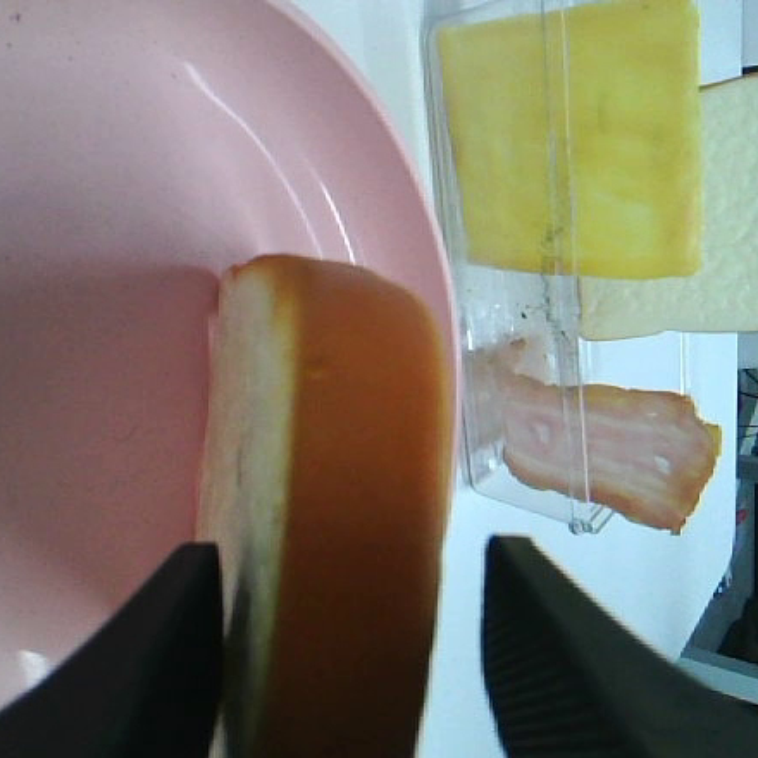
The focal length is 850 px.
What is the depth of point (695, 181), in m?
0.25
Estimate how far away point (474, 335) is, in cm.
31.7
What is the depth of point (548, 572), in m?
0.10
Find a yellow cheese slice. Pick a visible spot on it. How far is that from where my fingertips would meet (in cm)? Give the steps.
Where the fingertips would meet: pixel (346, 599), depth ≈ 12.1 cm
Yellow cheese slice: pixel (631, 164), depth ≈ 25.6 cm
Ahead = object depth − fingertip depth = 25.6 − 12.1 = 13.5 cm
Right of the fingertips ≈ 8.5 cm
Down from the fingertips ≈ -9.5 cm
Total distance = √(ahead² + right² + down²) = √(13.5² + 8.5² + (-9.5)²) = 18.6 cm
